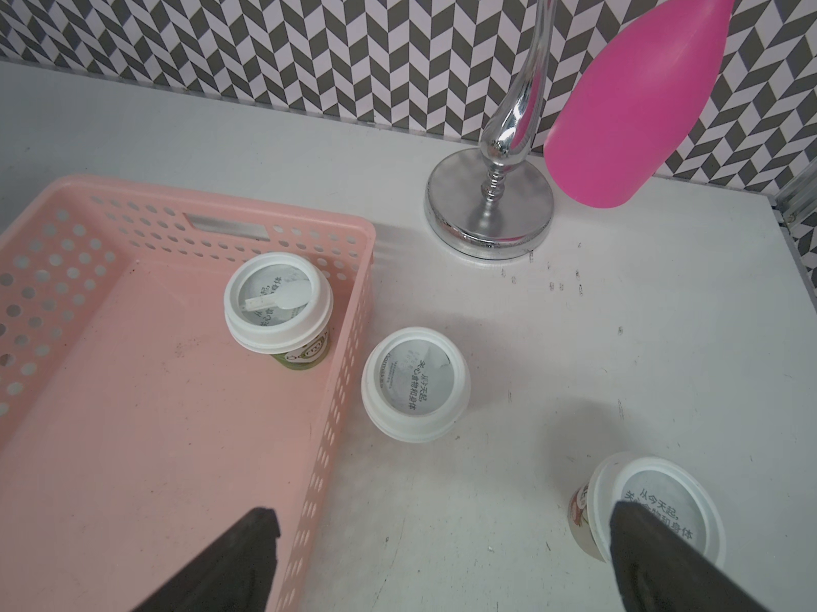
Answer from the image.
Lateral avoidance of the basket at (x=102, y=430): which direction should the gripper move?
right

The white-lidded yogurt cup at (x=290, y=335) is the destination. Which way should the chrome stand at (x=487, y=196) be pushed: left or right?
left

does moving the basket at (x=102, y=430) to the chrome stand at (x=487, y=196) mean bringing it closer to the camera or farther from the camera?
farther

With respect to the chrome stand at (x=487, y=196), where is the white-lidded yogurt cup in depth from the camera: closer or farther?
closer

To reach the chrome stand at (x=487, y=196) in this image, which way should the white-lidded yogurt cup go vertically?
up

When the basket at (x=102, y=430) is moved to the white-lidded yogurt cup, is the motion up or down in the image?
up

